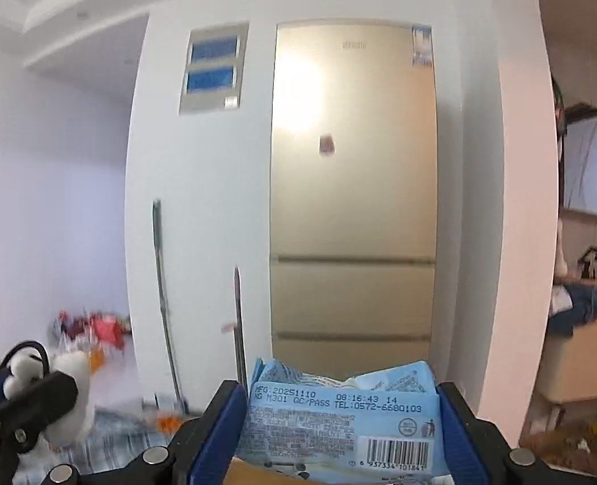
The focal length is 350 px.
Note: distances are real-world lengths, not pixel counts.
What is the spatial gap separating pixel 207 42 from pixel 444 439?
196.6 cm

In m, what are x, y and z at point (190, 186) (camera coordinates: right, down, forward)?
(-0.529, -0.285, 1.647)

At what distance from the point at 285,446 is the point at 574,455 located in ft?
6.32

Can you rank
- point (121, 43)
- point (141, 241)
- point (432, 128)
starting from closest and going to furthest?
point (432, 128)
point (141, 241)
point (121, 43)

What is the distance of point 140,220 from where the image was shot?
5.573 ft

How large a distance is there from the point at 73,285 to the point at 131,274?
153.1 cm

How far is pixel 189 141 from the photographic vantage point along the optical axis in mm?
1636

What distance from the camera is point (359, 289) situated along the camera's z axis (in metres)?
1.05

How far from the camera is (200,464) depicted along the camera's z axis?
68 mm

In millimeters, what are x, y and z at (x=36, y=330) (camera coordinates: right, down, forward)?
(-2193, 607, 2205)

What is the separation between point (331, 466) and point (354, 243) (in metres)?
0.97

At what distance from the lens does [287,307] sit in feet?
3.56

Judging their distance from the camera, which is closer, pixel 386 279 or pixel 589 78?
pixel 386 279

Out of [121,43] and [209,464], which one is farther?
[121,43]

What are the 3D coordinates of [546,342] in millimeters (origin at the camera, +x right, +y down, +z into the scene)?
(996, 371, 1094)

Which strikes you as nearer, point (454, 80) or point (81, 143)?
point (454, 80)

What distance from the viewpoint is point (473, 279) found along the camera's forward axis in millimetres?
1305

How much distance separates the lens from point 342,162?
3.400 ft

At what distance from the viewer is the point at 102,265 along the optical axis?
10.013 ft

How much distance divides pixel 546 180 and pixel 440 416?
1.27 metres

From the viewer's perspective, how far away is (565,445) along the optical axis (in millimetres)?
1168

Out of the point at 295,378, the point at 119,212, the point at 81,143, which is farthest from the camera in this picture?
the point at 119,212

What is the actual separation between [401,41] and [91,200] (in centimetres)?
300.2
